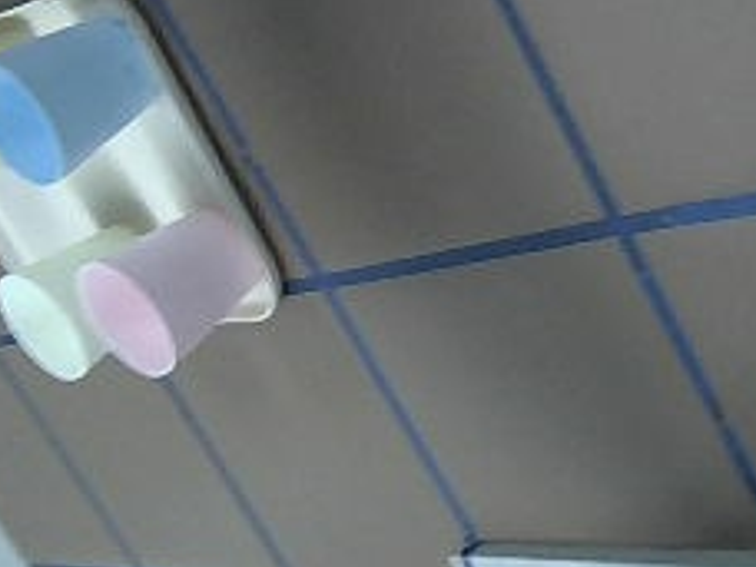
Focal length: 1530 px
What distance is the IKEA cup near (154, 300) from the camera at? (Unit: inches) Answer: 33.2 inches
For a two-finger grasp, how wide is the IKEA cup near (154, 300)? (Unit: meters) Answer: 0.065 meters
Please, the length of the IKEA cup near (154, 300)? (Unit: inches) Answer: 3.9 inches
